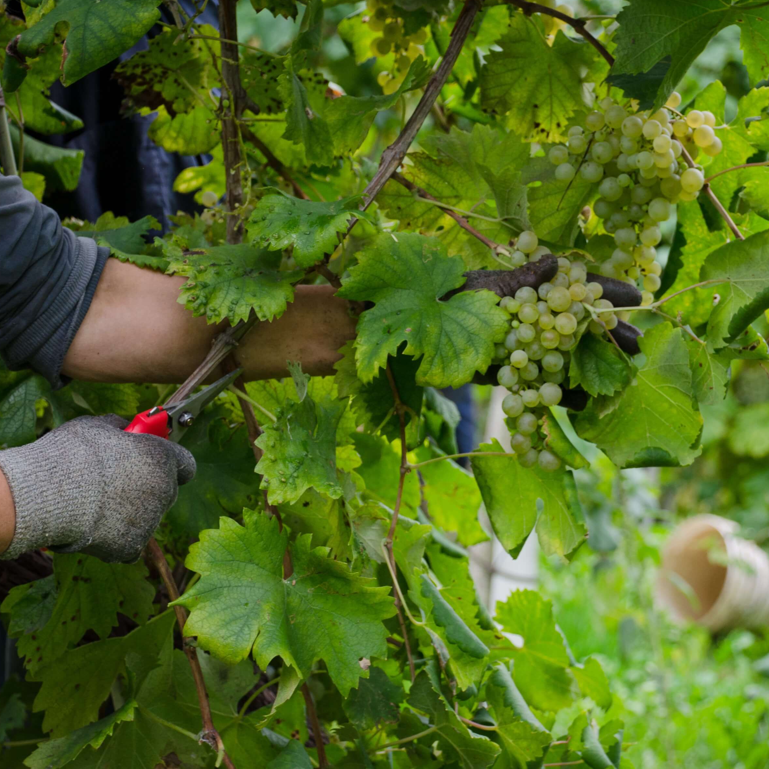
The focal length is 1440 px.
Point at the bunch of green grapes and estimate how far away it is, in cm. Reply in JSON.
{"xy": [544, 346], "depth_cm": 96.7}
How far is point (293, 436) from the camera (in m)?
0.937
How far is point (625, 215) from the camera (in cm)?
104.3
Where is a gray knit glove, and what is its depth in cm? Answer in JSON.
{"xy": [91, 488], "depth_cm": 92.6}
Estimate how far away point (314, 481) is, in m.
0.926
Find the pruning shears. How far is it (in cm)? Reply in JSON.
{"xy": [178, 412], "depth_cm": 99.4}
